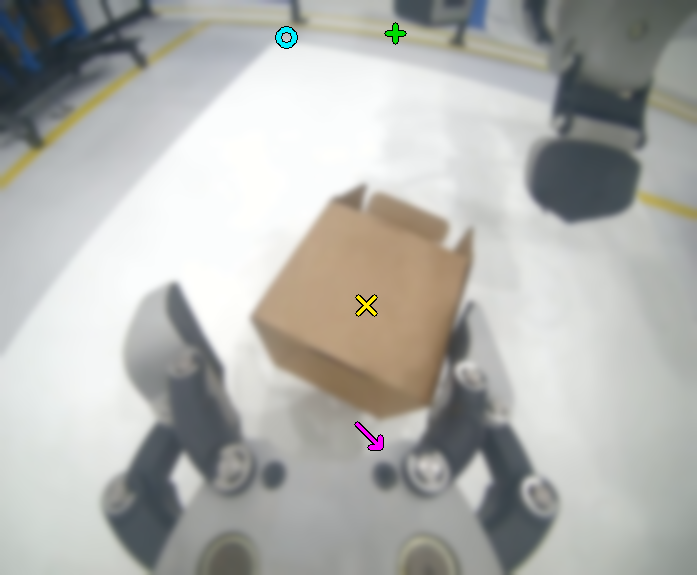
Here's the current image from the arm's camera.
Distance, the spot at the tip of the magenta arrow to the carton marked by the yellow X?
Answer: Roughly 4.0 inches in a straight line.
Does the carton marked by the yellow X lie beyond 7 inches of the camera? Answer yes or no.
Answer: No.
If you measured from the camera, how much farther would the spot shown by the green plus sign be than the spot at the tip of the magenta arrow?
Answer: 76.8 inches, approximately.
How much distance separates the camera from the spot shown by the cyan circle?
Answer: 79.7 inches or so.
